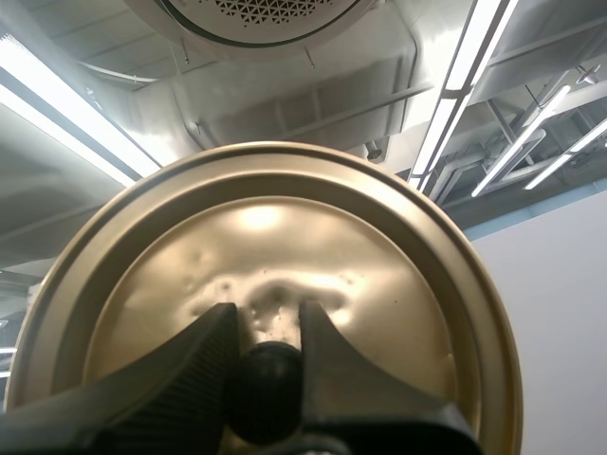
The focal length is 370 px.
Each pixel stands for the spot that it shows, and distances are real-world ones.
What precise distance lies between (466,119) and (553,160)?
1761 mm

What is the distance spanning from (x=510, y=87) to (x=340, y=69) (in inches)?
54.64

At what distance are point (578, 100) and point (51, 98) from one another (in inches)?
151.00

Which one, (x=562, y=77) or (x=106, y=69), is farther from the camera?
(x=562, y=77)

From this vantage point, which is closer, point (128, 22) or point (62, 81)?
point (62, 81)

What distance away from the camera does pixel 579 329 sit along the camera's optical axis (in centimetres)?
53.8

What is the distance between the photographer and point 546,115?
332.6cm

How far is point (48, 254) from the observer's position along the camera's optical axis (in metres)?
2.669

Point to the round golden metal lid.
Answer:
[285,238]

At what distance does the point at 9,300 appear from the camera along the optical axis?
11.714ft

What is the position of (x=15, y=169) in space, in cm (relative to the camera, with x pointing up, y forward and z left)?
(30.4, 193.9, 156.7)

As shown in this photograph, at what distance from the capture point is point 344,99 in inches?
82.02

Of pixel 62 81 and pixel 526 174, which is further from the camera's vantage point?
pixel 526 174

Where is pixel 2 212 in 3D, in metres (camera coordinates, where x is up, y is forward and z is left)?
(0.080, 2.178, 1.838)

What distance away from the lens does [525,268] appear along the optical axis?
560mm

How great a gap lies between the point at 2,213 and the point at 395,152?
8.779 ft

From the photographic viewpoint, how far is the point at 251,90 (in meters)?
1.937

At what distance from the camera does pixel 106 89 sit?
6.727 ft
